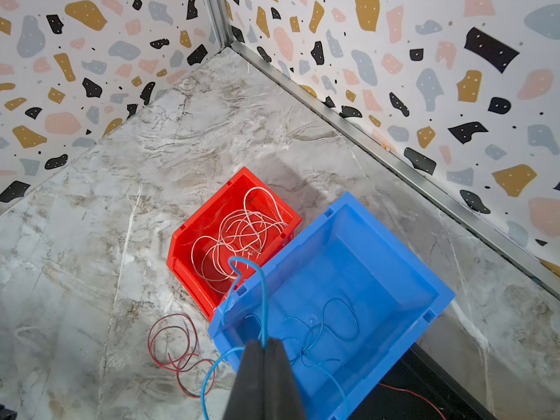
> What's the camera depth reading for pixel (320, 65), in cm? Digits only.
49.5
> Could you tell me how far apart pixel (27, 283) and pixel (2, 380) really are, in cm? Digits only.
13.4
> Work out how far pixel (27, 283) is from the camera's viewpoint. Give it in cm. Digits only.
43.4
> Say the depth of pixel (437, 83). Give it in cm. Digits only.
36.1
> Of pixel (493, 260) and pixel (529, 110), which is a longer way from the camera?
pixel (493, 260)
> is pixel (2, 380) behind pixel (96, 184) depth-wise
nope
> how far pixel (493, 260) from pixel (437, 83)
Give it in cm. Digits only.
25.0
